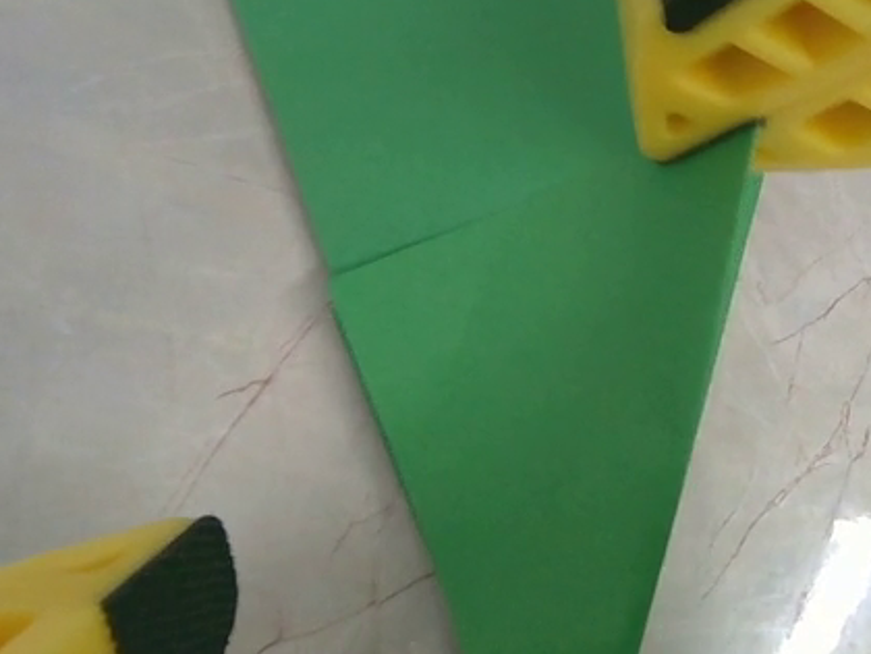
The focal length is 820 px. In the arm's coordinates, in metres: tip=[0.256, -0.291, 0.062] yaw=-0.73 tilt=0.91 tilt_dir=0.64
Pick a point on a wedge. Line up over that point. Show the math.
Wedge: pixel (519, 376)
Where the gripper would land: (492, 579)
Gap right in the image ≈ 0.003 m
Gap up in the image ≈ 0.031 m
Image right, in the arm's axes = (cos(yaw), sin(yaw)) = (cos(-0.73), sin(-0.73)) = (0.745, -0.667)
Image up, in the arm's axes = (-sin(yaw), cos(yaw)) = (0.667, 0.745)
Move = gap right × image right + gap up × image up = 0.003 × (0.745, -0.667) + 0.031 × (0.667, 0.745) = (0.023, 0.021) m
Target = tip + move = (0.256, -0.291) + (0.023, 0.021) = (0.279, -0.270) m
Distance to move = √(0.023² + 0.021²) = 0.031 m
Already lined up (within 0.02 m)? 0.031 ≥ 0.02, so no
